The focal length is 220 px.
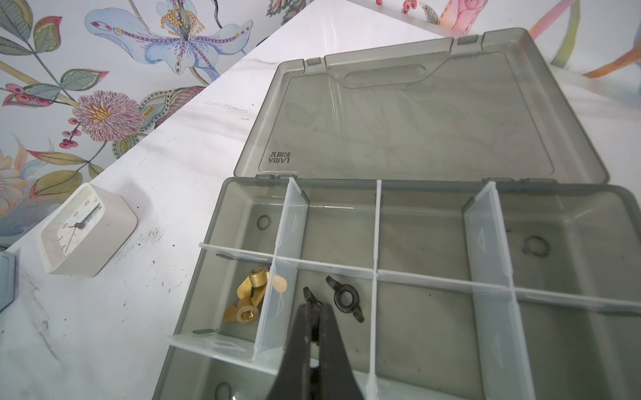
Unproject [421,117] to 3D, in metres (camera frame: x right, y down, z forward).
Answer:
(0.120, -0.073, 0.247)

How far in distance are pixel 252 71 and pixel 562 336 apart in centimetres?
44.1

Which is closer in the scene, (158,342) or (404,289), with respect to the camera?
(404,289)

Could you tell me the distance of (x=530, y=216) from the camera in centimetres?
18.2

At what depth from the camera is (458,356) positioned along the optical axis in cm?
16.0

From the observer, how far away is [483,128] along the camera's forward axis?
0.22 metres

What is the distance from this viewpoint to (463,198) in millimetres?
178

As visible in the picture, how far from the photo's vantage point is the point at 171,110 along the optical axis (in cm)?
43.1

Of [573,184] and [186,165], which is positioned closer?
[573,184]

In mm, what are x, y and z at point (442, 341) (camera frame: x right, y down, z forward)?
(97, 106, 166)

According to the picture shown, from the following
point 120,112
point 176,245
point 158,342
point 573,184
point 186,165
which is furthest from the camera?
point 120,112

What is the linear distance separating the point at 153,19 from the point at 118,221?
0.29 meters

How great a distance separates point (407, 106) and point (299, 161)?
13.7cm

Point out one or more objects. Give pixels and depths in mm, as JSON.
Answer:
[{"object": "organizer box", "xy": [433, 121], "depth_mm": 241}, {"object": "black wing nut", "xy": [309, 295], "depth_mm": 191}]

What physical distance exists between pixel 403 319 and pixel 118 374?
0.909 ft

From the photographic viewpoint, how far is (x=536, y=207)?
0.17 meters

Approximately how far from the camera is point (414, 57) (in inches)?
11.24

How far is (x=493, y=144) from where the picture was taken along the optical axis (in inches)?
8.28
